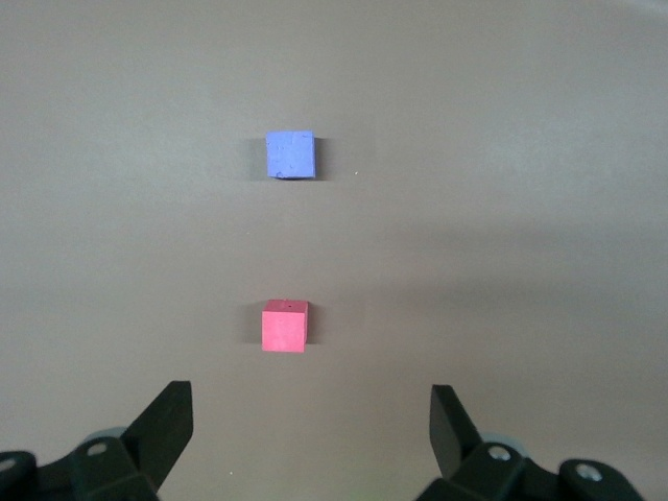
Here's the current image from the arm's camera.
Would reaching the purple-blue cube at x=290, y=148 require the gripper fingertips to move farther than 20 centimeters in a straight line?
yes

With respect to the image's vertical axis, is the pinkish-red cube at x=284, y=315 displaced down or up from the purple-blue cube at x=290, y=148?
down

From the pinkish-red cube at x=284, y=315, is the gripper toward the left or right edge of the image?
right

